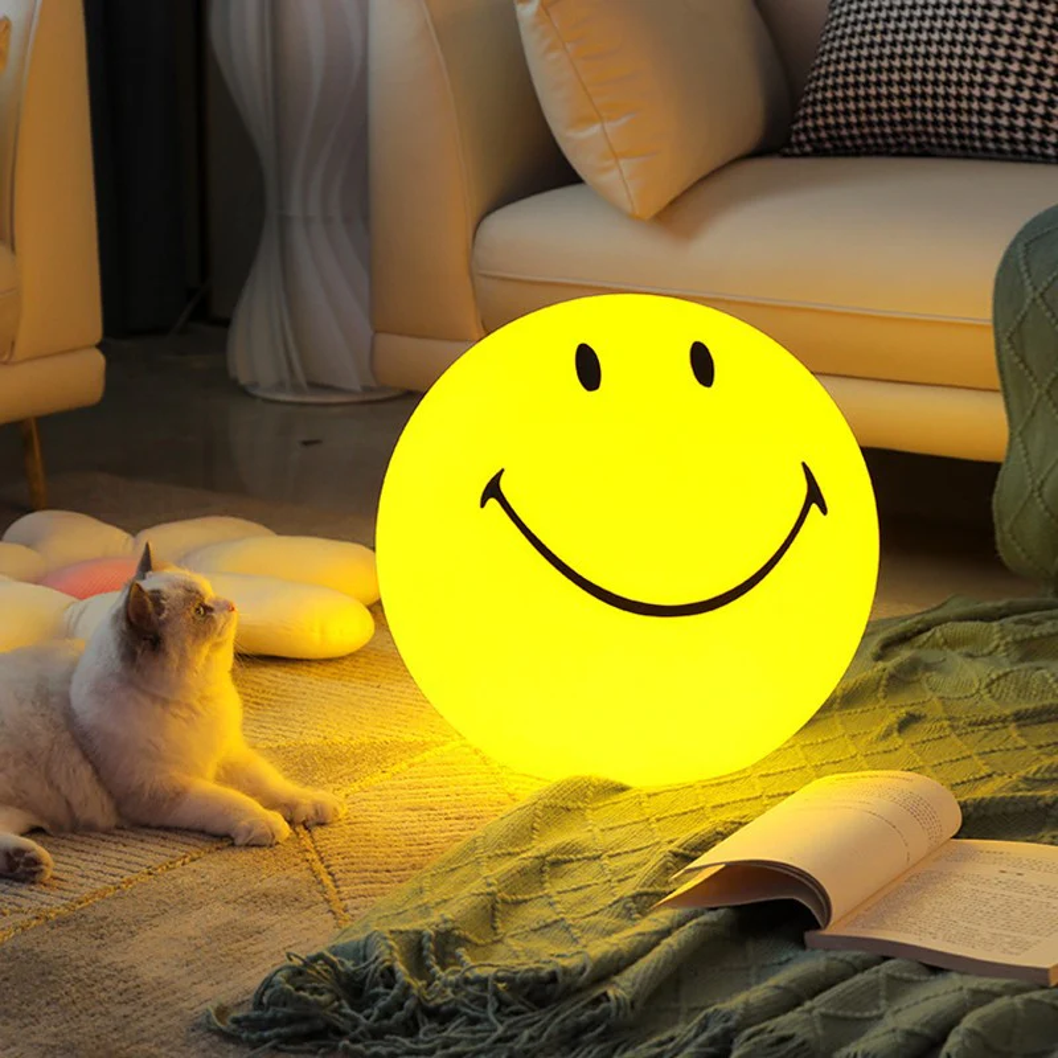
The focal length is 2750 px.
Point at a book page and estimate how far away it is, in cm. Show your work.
Location: (835, 840)
Edges: (663, 901), (956, 803)
Span in pixels = sqrt((956 - 663)^2 + (901 - 803)^2) = 309 px
True span ≈ 23.3 cm
Distance = focal length * true span / span in pixels = 2750 * 23.3 / 309 = 207.4 cm
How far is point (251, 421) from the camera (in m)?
3.97
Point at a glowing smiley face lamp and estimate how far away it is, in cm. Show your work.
Location: (627, 541)
Edges: (377, 537), (877, 549)
Span in pixels = sqrt((877 - 377)^2 + (549 - 537)^2) = 500 px
True span ≈ 39.4 cm
Distance = focal length * true span / span in pixels = 2750 * 39.4 / 500 = 216.7 cm
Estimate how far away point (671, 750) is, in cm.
219.3
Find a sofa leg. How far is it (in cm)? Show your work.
Location: (35, 464)
Edges: (28, 419), (40, 509)
Span in pixels = sqrt((40 - 28)^2 + (509 - 419)^2) = 91 px
True span ≈ 11.0 cm
Distance = focal length * true span / span in pixels = 2750 * 11.0 / 91 = 332.4 cm
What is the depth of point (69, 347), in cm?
329.5
